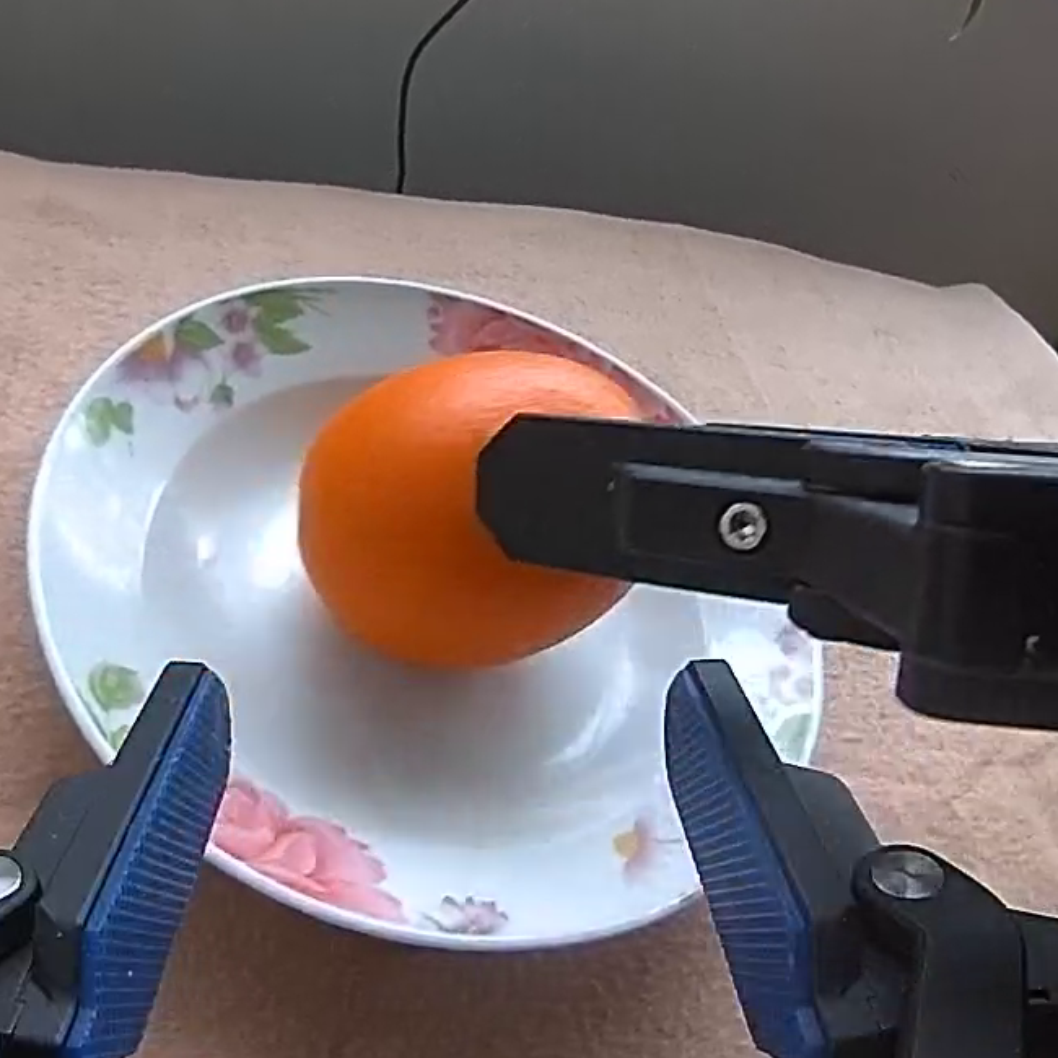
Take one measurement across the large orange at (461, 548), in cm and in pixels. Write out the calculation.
Real size ≈ 5.9 cm
Edges: (453, 666), (476, 353)
Size in pixels = √((476 − 453)² + (666 − 353)²) = 314 px
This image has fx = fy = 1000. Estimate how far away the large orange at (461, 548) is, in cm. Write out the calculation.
Distance from the camera = focal length × real size ÷ size in pixels = 1000 × 5.9 ÷ 314 = 18.8 cm
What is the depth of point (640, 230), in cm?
41.1
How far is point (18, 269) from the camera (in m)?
0.278
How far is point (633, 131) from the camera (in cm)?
53.9
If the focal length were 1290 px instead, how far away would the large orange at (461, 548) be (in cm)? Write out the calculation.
Distance from the camera = focal length × real size ÷ size in pixels = 1290 × 5.9 ÷ 314 = 24.2 cm
